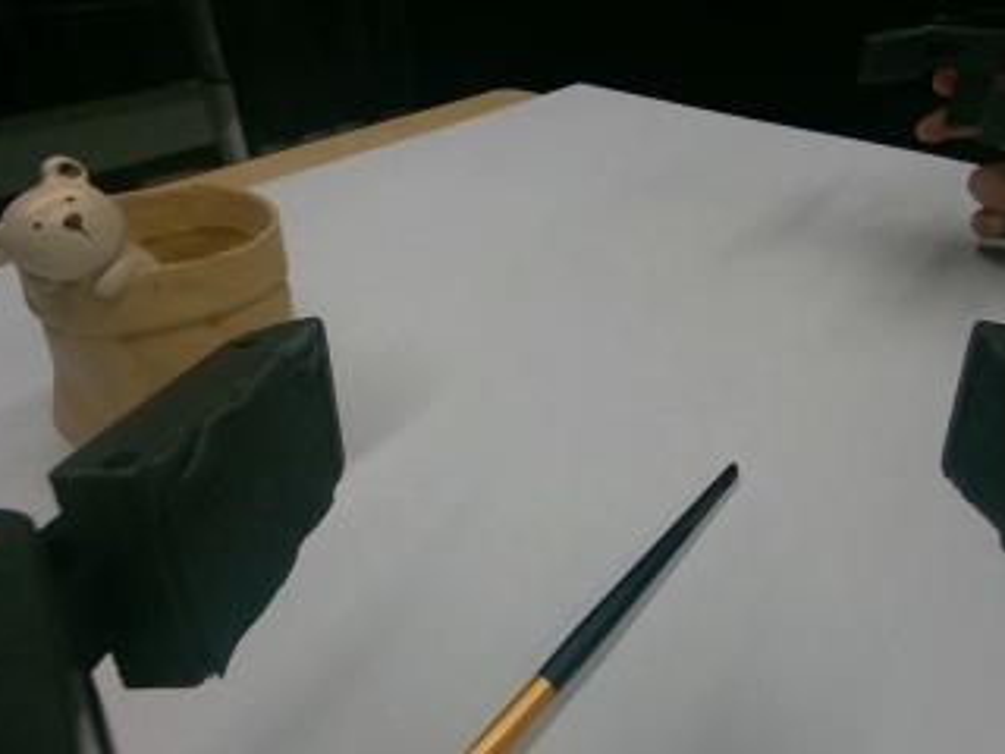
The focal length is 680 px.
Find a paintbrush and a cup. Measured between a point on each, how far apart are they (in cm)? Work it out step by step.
Paintbrush: at (620, 607), depth ≈ 20.0 cm
Cup: at (164, 315), depth ≈ 20.3 cm
Difference across the image ≈ 16.1 cm
Depth difference = 20.3 - 20.0 = 0.3 cm
Straight-line distance = sqrt(difference across the image^2 + depth difference^2) = sqrt(16.1^2 + 0.3^2) = 16.1 cm
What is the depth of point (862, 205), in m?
0.473
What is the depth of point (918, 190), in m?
0.498
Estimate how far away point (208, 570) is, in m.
0.065
